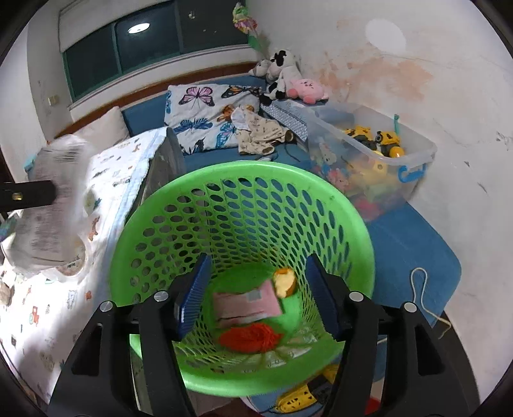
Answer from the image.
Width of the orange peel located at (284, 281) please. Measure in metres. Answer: 0.043 metres, roughly.
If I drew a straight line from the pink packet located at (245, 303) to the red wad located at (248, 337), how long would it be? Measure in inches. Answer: My estimate is 2.7 inches.
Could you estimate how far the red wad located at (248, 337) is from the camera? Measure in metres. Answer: Roughly 0.260 metres from the viewpoint.
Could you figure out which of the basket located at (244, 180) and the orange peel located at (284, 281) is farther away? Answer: The farther one is the orange peel.
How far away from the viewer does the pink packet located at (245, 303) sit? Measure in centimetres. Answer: The depth is 31.8 centimetres.
